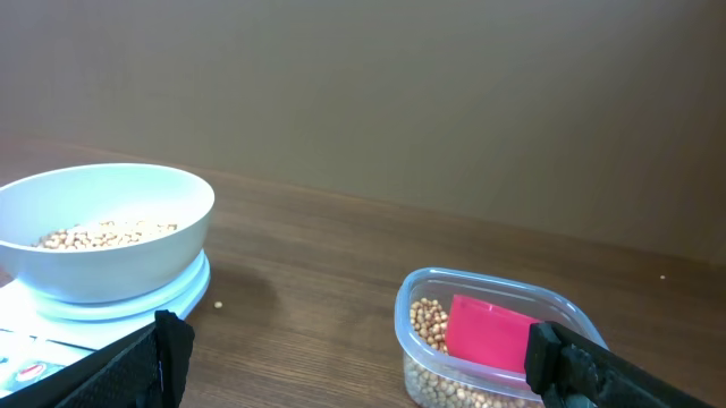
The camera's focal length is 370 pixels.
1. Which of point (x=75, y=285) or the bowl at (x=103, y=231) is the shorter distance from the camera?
point (x=75, y=285)
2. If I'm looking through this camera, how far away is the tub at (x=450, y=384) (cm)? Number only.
25.7
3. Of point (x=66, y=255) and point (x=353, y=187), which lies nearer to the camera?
point (x=66, y=255)
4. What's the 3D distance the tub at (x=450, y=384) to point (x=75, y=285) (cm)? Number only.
27.6
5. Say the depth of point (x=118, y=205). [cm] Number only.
38.1
